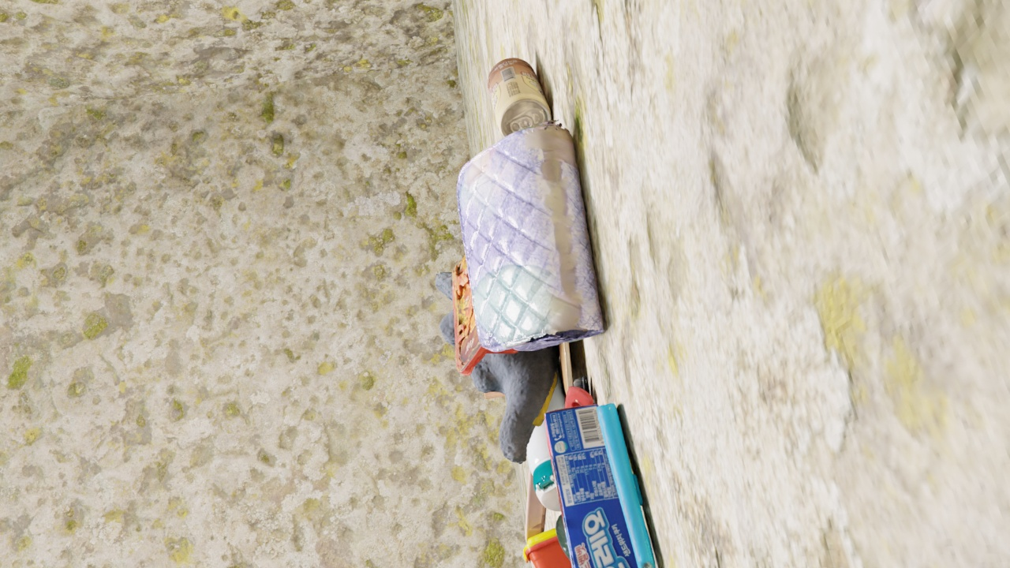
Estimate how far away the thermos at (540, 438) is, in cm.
93.2
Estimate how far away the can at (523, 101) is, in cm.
80.5
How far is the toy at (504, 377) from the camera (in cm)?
94.7
